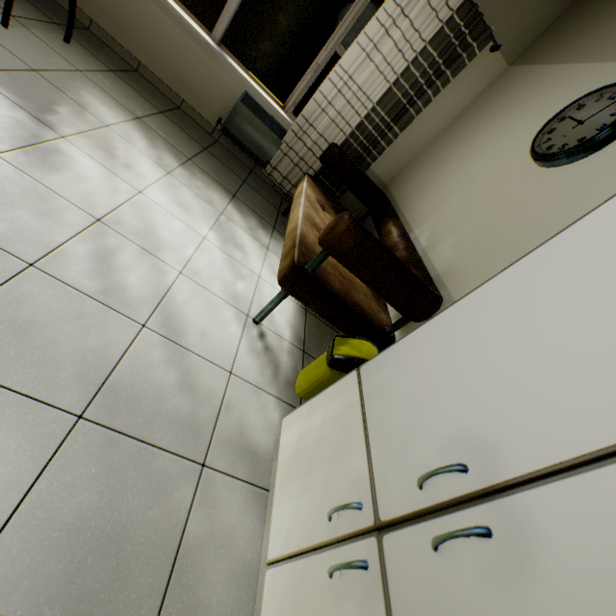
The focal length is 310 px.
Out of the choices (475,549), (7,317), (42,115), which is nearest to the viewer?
(475,549)

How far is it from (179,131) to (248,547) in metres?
3.50

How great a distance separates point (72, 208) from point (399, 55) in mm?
3224

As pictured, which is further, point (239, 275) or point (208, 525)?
point (239, 275)

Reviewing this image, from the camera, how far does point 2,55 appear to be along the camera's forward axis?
1991mm

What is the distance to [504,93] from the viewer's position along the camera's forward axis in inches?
115

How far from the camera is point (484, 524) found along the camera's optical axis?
68 cm

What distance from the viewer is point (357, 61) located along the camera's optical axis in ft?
10.0

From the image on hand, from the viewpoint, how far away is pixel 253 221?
119 inches

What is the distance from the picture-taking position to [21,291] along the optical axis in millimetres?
1223

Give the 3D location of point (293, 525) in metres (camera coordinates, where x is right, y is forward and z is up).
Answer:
(-0.05, 1.12, -0.79)

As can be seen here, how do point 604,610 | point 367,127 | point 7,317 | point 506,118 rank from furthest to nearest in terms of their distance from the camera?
point 367,127
point 506,118
point 7,317
point 604,610

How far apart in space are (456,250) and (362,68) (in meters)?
2.29

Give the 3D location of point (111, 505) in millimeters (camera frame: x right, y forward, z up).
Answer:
(-648, 1015, -652)

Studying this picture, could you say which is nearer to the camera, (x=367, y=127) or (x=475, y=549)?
(x=475, y=549)

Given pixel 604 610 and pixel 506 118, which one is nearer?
pixel 604 610

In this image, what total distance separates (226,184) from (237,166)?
0.63 meters

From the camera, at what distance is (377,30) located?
2953 millimetres

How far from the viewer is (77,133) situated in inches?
79.9

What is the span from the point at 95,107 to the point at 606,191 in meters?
3.38

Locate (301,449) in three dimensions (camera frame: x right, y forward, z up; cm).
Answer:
(-3, 132, -61)

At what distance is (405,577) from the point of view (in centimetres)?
75

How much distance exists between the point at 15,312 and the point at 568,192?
2.72 m
